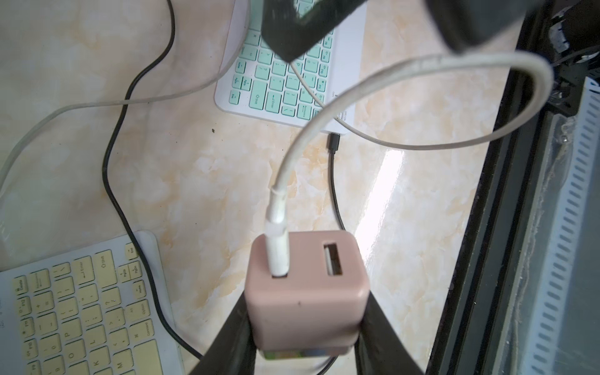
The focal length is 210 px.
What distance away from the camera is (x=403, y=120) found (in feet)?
0.803

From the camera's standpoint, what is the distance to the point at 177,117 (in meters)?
0.215

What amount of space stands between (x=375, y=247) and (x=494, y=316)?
152 mm

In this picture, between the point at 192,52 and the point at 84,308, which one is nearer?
the point at 84,308

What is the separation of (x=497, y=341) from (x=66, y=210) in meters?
0.450

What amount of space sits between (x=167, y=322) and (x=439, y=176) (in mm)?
313

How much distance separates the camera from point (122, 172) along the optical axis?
202 millimetres

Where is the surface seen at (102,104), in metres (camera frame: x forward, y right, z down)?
(0.206, -0.197, -0.071)

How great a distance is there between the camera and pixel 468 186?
9.69 inches

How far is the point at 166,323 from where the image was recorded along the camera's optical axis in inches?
7.40

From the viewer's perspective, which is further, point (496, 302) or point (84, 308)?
point (496, 302)

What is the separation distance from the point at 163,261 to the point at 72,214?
91mm

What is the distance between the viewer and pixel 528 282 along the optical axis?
0.237 metres

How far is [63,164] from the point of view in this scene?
197 millimetres

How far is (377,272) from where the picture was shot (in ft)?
0.726

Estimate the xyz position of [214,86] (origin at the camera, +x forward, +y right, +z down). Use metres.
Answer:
(0.224, -0.093, -0.095)

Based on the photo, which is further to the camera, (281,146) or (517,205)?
(517,205)
